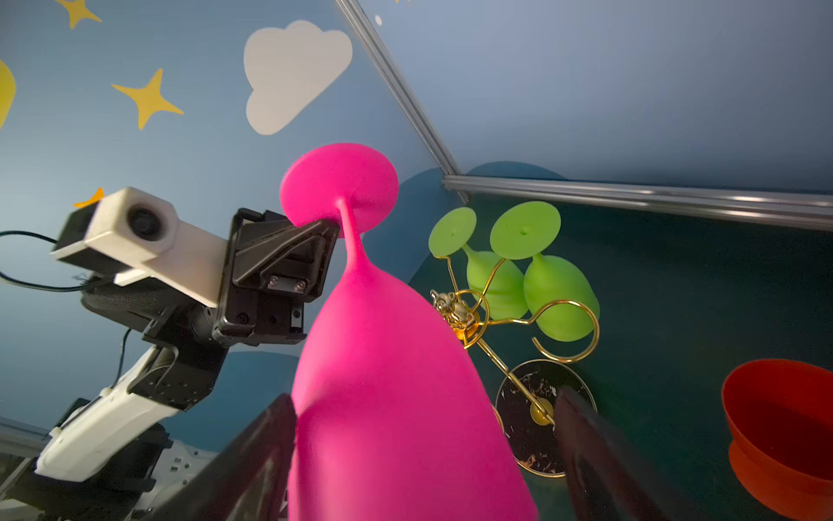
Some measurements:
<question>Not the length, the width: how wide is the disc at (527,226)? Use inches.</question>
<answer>3.0 in</answer>
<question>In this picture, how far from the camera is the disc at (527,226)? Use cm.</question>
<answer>31.6 cm</answer>
